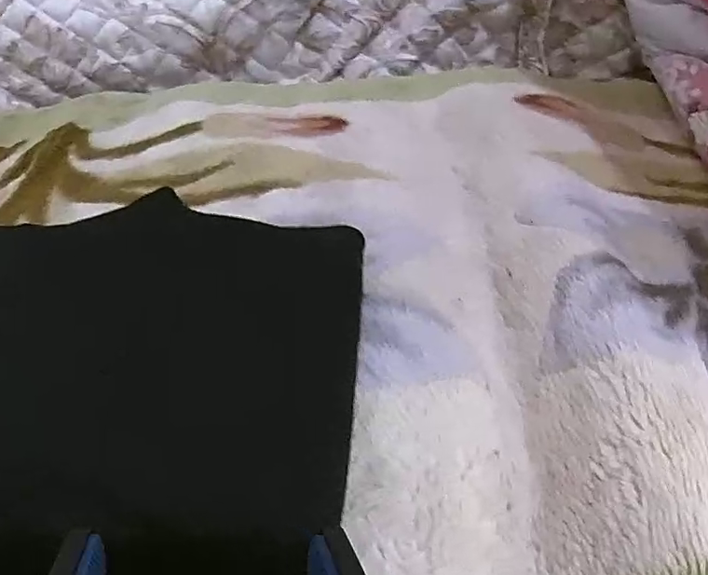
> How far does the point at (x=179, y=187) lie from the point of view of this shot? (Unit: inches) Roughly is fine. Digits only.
13
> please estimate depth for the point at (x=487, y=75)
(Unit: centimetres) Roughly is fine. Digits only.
43
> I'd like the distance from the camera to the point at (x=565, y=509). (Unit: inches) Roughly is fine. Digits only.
6
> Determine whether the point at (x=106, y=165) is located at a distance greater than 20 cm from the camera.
yep
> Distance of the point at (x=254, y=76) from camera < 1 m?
yep
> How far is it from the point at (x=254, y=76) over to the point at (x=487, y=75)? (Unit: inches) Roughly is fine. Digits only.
8
